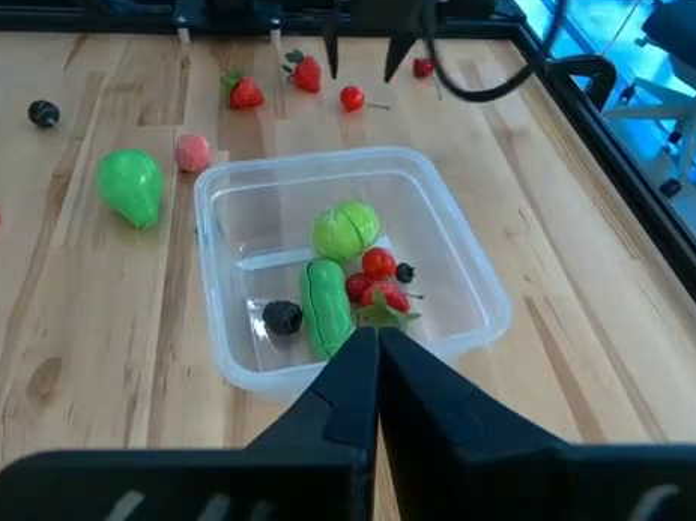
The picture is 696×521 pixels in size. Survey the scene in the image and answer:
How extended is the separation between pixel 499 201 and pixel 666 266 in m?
0.148

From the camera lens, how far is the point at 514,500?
43mm

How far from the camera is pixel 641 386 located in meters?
0.342

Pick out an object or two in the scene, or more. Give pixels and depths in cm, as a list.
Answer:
- dark berry (281,317): 32.2 cm
- green ball (346,230): 35.7 cm

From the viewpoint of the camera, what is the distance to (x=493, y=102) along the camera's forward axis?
0.550 m

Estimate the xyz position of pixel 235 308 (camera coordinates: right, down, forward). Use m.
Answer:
(-0.080, 0.034, 0.343)

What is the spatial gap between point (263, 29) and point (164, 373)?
1.440 feet

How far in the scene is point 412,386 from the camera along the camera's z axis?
0.076m

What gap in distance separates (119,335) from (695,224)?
2.088 meters

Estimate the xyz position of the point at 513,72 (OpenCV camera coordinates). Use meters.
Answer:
(0.201, -0.228, 0.599)

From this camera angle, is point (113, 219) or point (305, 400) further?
point (113, 219)

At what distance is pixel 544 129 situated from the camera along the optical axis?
1.732ft

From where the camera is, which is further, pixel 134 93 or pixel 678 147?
pixel 678 147

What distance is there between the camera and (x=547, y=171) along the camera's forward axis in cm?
48.2

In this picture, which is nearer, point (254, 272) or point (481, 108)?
point (254, 272)

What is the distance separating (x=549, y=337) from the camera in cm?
36.0

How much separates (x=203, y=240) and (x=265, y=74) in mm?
308

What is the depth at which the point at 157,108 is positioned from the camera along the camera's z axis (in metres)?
0.481
